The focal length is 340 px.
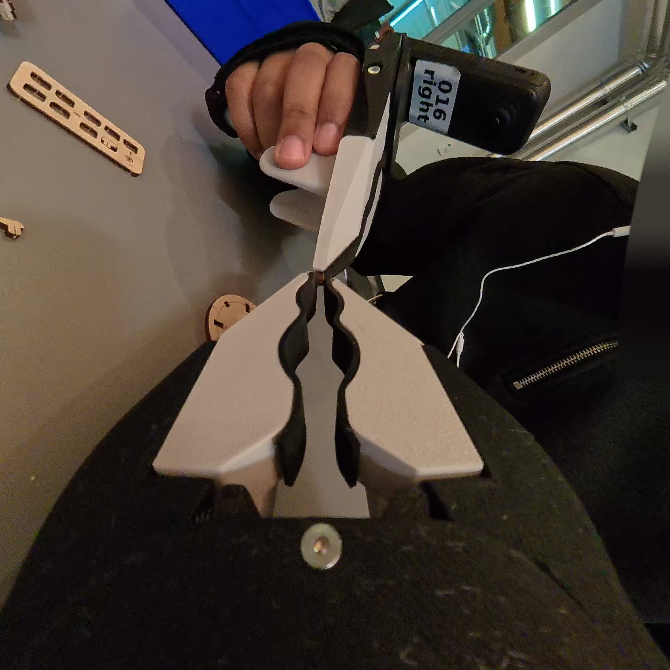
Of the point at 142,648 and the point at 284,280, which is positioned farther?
the point at 284,280

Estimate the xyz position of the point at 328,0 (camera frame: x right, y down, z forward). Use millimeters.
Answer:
(-27, -1404, 1340)

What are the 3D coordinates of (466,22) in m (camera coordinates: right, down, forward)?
(1.273, -3.042, 3.150)

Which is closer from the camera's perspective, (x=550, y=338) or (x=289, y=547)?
(x=289, y=547)

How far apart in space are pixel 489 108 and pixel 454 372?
0.20 meters

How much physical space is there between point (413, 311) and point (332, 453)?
0.19 meters

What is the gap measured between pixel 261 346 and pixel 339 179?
0.309 ft

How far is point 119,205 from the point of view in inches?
6.00

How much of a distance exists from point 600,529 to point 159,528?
297 mm

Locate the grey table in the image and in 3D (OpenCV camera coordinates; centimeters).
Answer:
[50,345], at (-9.1, 0.3, 10.8)

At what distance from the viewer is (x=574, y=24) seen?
90.27 inches

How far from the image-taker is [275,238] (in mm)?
275

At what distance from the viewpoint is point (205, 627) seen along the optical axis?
0.04 metres

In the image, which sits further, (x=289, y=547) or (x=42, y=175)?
(x=42, y=175)

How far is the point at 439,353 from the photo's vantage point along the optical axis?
0.09 metres

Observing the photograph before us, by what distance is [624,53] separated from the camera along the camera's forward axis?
246.1 centimetres

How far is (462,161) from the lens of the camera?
0.39 m

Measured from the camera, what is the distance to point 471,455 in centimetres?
6.9
